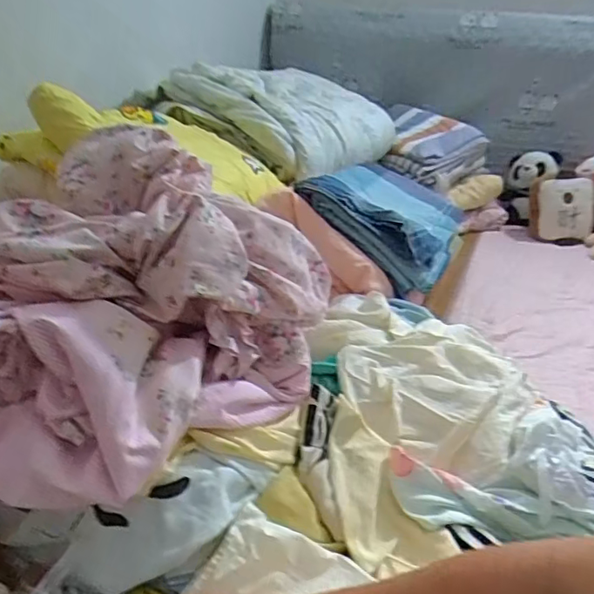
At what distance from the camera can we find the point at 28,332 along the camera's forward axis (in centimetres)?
46.3

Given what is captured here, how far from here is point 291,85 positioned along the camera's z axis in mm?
1368

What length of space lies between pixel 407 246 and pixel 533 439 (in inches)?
16.49

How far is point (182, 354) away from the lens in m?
0.531

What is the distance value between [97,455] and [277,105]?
3.157ft

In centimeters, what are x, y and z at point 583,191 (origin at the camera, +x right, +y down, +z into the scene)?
(81.2, -29.9, 156.0)

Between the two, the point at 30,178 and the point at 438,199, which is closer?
the point at 30,178

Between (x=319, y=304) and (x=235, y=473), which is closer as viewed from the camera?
(x=235, y=473)

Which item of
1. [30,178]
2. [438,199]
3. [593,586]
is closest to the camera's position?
[593,586]

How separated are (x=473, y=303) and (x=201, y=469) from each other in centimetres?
80.8

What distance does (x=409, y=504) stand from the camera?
0.579 metres

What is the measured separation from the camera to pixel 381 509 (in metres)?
0.585

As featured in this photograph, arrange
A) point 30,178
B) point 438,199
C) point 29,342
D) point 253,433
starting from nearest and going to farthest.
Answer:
point 29,342 < point 253,433 < point 30,178 < point 438,199

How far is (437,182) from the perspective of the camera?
1543 millimetres

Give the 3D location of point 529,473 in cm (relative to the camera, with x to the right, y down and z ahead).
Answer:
(24.5, 18.6, 58.0)

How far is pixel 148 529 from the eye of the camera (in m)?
0.501

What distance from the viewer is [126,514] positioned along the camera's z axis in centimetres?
49.9

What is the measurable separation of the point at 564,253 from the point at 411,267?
0.795 metres

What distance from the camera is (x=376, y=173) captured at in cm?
121.1

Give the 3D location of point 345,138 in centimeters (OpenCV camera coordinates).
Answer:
(11.1, -36.4, 127.0)

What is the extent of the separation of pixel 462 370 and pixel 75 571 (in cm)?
49.3

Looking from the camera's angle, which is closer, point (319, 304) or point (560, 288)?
point (319, 304)

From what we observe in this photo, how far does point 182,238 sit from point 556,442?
45.1cm
